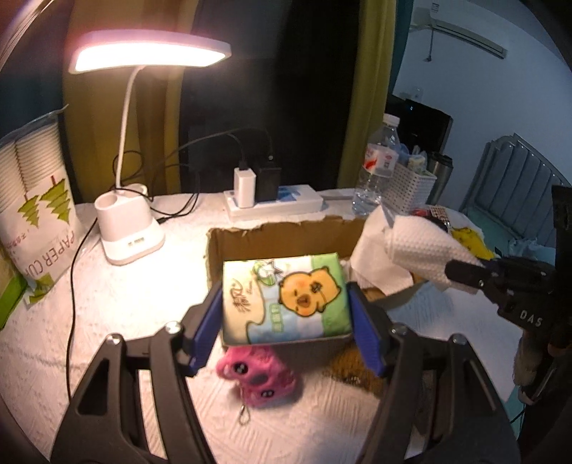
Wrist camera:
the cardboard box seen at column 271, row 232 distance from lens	27.0 cm
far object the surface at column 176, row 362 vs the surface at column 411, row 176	the surface at column 411, row 176
